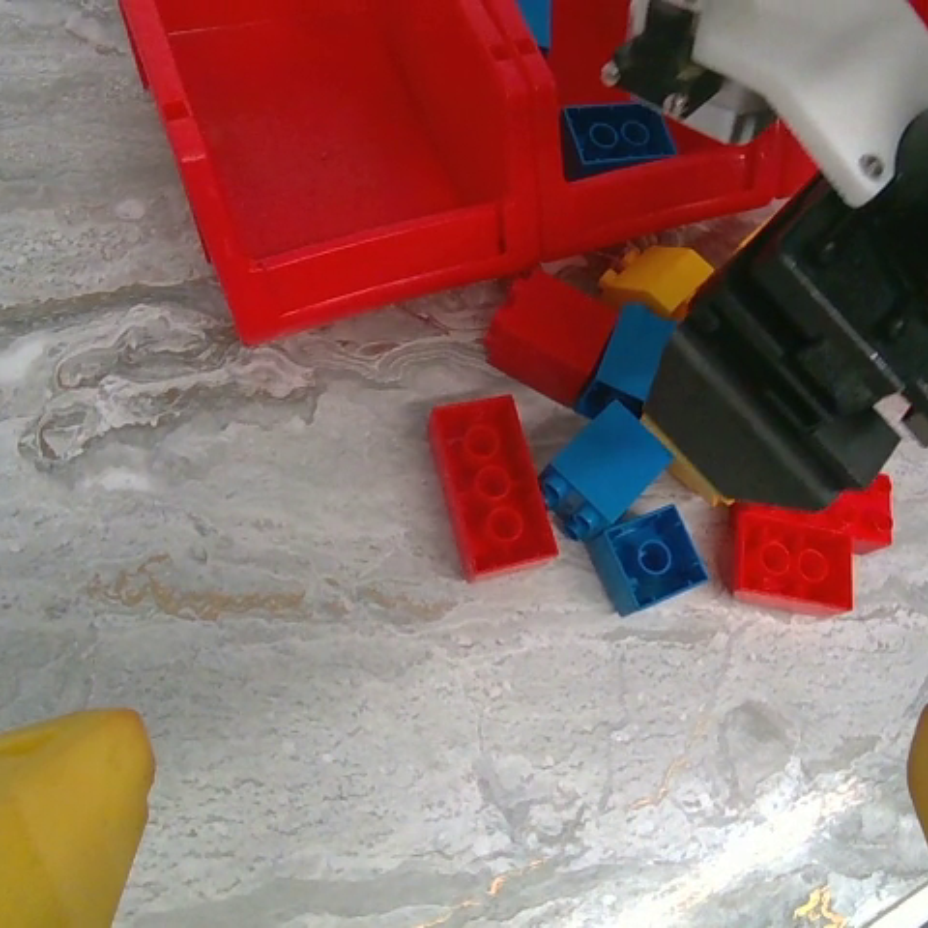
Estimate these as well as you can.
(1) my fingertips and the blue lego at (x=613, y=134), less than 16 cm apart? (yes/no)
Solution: No
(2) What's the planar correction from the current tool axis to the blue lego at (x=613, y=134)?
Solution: Right by 3.9 cm, then up by 6.0 cm
